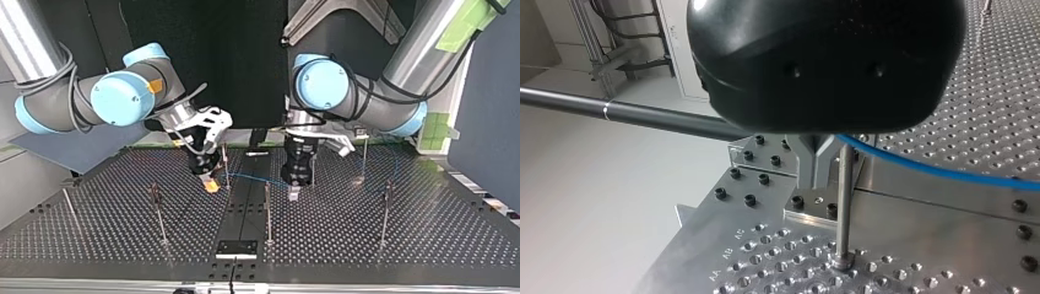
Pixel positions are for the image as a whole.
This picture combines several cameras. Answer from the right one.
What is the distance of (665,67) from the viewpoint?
2.17m

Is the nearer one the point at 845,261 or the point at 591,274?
the point at 845,261

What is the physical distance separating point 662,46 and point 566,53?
83.8cm

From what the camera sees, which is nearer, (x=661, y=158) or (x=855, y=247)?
(x=855, y=247)

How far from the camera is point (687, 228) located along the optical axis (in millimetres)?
305

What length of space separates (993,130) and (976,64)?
17.5 centimetres

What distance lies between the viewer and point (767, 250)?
0.923ft

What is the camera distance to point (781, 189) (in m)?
0.34

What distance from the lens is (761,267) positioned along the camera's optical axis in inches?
10.56

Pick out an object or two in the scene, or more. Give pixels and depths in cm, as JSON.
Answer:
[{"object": "post", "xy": [844, 207], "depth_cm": 23.6}]

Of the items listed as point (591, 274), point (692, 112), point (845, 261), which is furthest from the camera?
point (692, 112)

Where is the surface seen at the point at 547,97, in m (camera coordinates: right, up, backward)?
(-0.367, 0.090, -0.583)

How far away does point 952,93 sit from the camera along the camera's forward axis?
46.5 cm

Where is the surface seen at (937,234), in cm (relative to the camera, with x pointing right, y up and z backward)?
(11.7, -6.0, -28.4)

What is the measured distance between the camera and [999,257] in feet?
0.86

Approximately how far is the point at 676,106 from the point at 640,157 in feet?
1.33

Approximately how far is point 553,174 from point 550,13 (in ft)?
4.29

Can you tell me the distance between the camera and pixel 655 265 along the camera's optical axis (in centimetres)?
27.7
